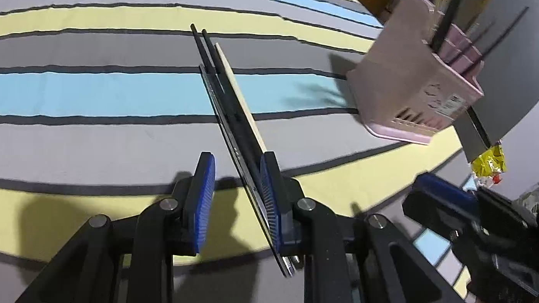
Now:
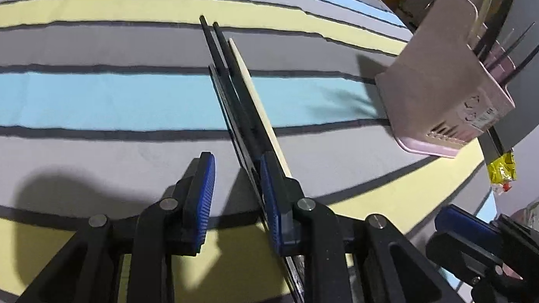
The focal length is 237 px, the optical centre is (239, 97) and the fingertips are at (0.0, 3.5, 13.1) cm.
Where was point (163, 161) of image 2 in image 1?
[165, 139]
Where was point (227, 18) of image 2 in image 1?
[214, 26]
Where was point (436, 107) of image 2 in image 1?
[400, 96]
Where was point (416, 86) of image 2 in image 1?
[383, 79]
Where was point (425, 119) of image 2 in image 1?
[390, 107]
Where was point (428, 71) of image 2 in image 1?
[391, 65]
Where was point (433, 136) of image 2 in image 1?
[400, 122]
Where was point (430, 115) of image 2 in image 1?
[395, 104]
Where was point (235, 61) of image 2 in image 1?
[220, 62]
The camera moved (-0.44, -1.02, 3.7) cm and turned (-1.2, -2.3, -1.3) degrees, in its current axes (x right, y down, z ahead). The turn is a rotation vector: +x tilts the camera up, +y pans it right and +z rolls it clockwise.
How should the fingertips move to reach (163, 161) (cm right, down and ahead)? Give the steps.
In image 1: (165, 139)
Lens distortion: small
With the camera's turn undone = (165, 139) rotated by (1.2, 2.3, 1.3) degrees = (175, 132)
Shift in y = 132 - 161 = -29 px
Pixels from centre = 132 - 97 = 35 px
Depth = (focal length × move down - pixels from centre × move ahead) / shift = (237 × (-1.02) - 35 × 3.7) / (-29) = (-241.74 - 129.5) / (-29) = -371.24 / (-29) = 12.8 cm
Right of the camera ≈ -4.3 cm
Down from the camera ≈ 3.7 cm
From the fingertips = (right, down, depth) - fingertips = (-4.3, 3.7, 12.8) - (0.0, 3.5, 13.1) = (-4.3, 0.2, -0.3) cm
Between the fingers? maybe
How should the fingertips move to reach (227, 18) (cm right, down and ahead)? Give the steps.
In image 1: (214, 26)
Lens distortion: small
With the camera's turn undone = (214, 26) rotated by (1.2, 2.3, 1.3) degrees = (225, 20)
Shift in x = 225 - 227 = -2 px, too small to triangulate
Depth ≈ 21.4 cm
Right of the camera ≈ -1.1 cm
Down from the camera ≈ -7.4 cm
From the fingertips = (right, down, depth) - fingertips = (-1.1, -7.4, 21.4) - (0.0, 3.5, 13.1) = (-1.1, -10.9, 8.3) cm
Between the fingers? no
